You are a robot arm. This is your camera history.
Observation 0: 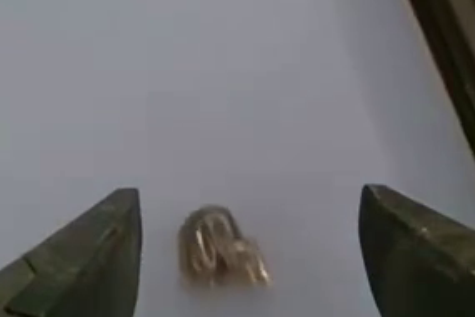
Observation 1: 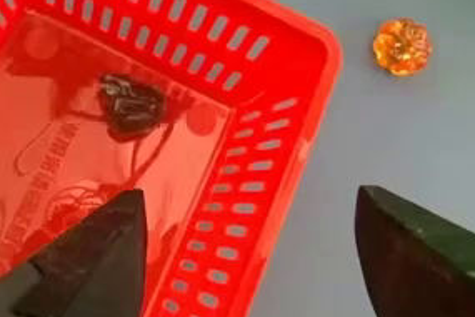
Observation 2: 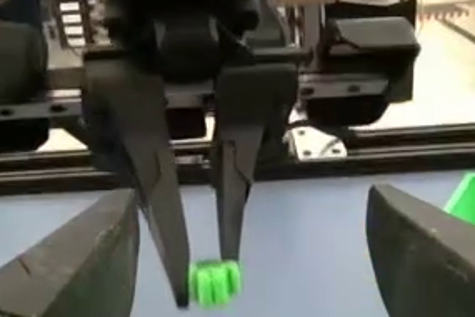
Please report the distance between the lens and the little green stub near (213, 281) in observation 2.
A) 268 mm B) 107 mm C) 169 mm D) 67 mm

C) 169 mm

